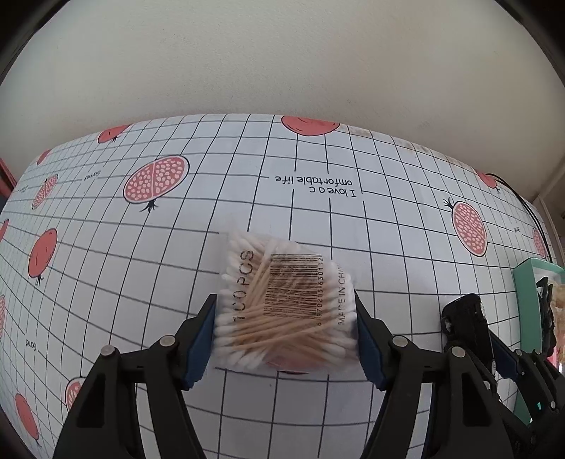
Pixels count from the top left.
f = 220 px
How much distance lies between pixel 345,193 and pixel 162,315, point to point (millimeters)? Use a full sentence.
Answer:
As the crow flies, pixel 345,193 to pixel 162,315 is 164 millimeters.
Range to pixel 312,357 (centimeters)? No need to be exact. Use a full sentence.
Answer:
From where the picture was taken, pixel 312,357 is about 9 centimeters away.
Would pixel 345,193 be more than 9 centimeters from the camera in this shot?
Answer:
Yes
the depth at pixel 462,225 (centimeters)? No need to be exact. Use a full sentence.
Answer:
Pixel 462,225 has a depth from the camera of 16 centimeters.
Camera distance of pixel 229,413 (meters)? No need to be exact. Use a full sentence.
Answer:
The depth of pixel 229,413 is 0.09 meters.
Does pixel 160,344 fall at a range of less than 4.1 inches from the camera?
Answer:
Yes
